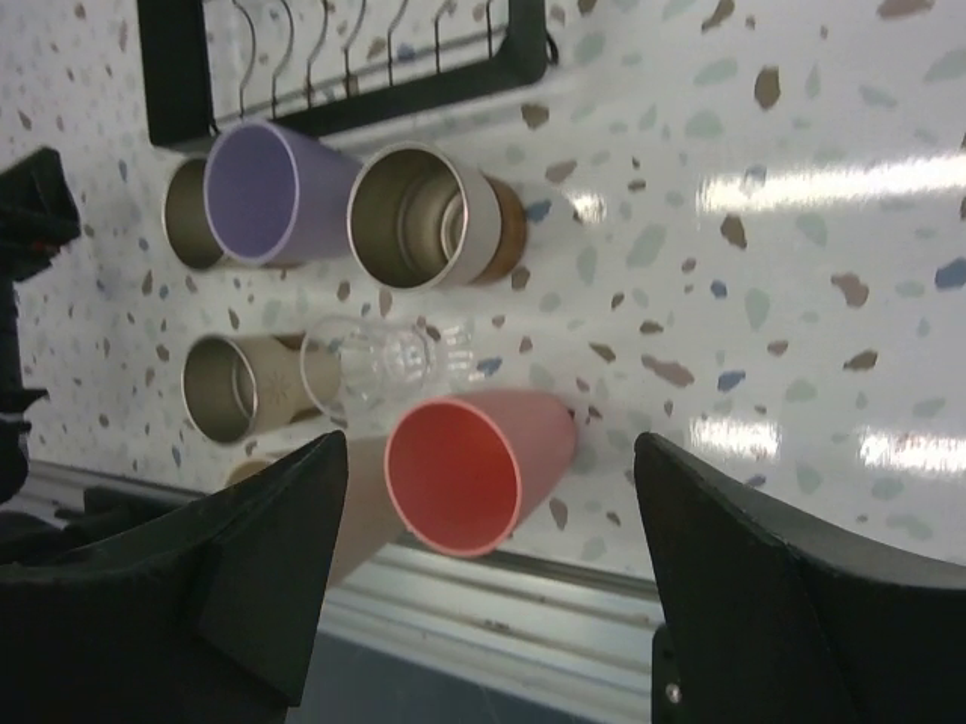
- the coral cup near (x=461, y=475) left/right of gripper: left
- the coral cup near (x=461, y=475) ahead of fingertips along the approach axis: 89 millimetres
